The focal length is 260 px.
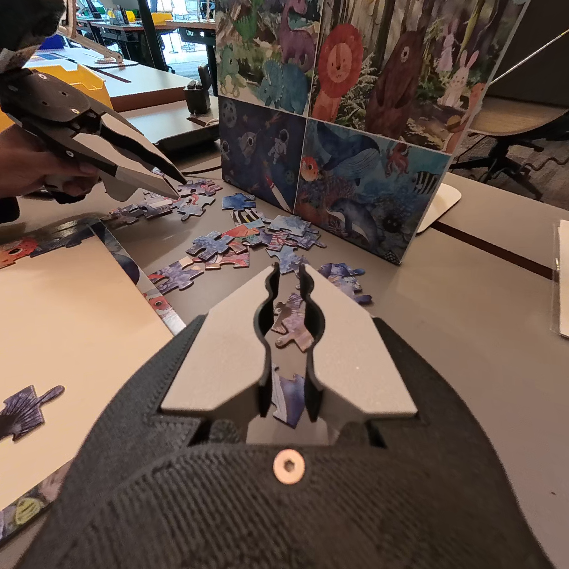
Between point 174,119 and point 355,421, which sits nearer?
point 355,421

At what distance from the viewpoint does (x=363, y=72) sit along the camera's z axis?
0.23 m

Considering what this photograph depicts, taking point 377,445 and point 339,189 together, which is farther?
point 339,189

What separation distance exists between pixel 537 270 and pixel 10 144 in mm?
552

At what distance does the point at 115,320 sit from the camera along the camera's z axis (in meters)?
0.23

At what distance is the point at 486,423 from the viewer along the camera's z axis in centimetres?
16.9

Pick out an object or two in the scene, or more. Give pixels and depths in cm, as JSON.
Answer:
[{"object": "upright illustrated picture box", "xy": [342, 122], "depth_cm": 25.5}]

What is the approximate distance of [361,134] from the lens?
248 millimetres

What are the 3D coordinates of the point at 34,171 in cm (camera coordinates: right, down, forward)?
(-25.4, -11.4, 27.1)

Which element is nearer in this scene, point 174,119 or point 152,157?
point 152,157

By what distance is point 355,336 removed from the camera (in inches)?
3.34

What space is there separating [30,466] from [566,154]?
3582 millimetres

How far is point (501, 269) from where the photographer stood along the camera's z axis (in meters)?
0.27

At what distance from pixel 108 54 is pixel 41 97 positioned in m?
1.12

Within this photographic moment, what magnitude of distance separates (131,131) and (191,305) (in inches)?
8.79

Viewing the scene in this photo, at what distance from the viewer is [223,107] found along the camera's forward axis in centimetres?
34.9

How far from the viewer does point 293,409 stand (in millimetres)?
177

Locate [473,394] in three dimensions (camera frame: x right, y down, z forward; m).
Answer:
(0.138, 0.081, 0.182)
